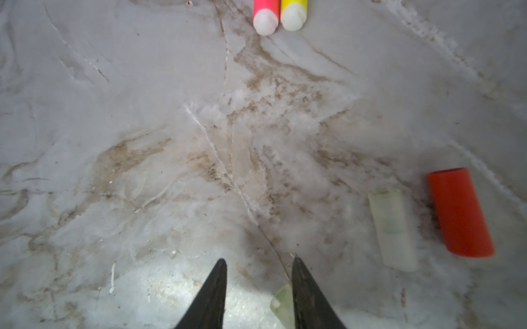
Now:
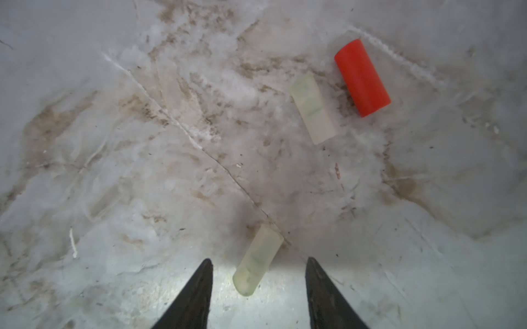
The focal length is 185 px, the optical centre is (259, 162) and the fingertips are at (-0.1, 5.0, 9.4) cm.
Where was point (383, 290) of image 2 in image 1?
out of view
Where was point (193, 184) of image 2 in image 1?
[241, 260]
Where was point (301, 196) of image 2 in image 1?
[354, 312]
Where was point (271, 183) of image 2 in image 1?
[323, 285]
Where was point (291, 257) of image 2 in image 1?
out of view
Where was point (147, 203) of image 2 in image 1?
[191, 263]
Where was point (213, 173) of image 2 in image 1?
[263, 254]
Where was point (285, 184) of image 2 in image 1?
[340, 293]
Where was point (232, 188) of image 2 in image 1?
[280, 277]
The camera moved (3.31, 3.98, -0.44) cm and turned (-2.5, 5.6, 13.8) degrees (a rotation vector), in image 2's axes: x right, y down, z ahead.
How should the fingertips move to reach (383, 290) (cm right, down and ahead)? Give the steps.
In image 1: out of view, so can't triangulate
Depth ~ 11.4 cm
Right of the camera ~ 7.7 cm
Down from the camera ~ 7.4 cm
From the fingertips = (right, down, depth) - fingertips = (7.7, 7.4, 11.4) - (-0.1, 5.0, 9.4) = (7.8, 2.4, 2.0) cm
Between the fingers? no
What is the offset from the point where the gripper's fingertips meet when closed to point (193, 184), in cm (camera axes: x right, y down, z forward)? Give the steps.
In image 1: (241, 260)
Lens distortion: small
Without the rotation = (241, 260) rotated by (2.5, -5.6, -13.8) degrees = (246, 254)
Disparity in y = 254 - 184 = 70 px
Pixels from centre = 254 - 162 = 92 px
Depth = (focal length * move down - pixels from centre * move ahead) / disparity = (185 * 3.98 - 92 * (-0.44)) / 70 = (736.3 - (-40.48)) / 70 = 776.78 / 70 = 11.1 cm
Right of the camera = (x - centre x) * depth / focal length = (193 - 259) * 11.1 / 185 = -4.0 cm
Down from the camera = (y - centre y) * depth / focal length = (184 - 162) * 11.1 / 185 = 1.3 cm
From the fingertips = (right, down, depth) - fingertips = (-4.0, 1.3, 11.1) - (-0.1, 5.0, 9.4) = (-3.9, -3.7, 1.7) cm
Between the fingers? no
